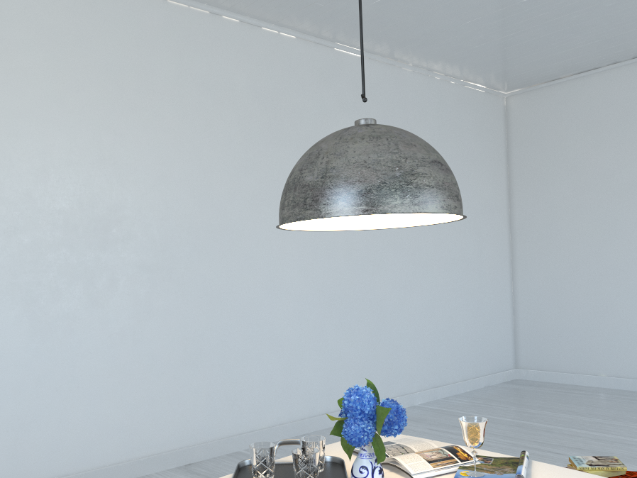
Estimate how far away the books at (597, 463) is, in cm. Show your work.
Edge pixels: (568, 465), (625, 466)
True size ~ 23.7 cm
Size in the image = sqrt((625 - 568)**2 + (466 - 465)**2) = 57 px
Focal length ~ 630 px
Distance = focal length * true size / size in the image = 630 * 23.7 / 57 = 261.9 cm
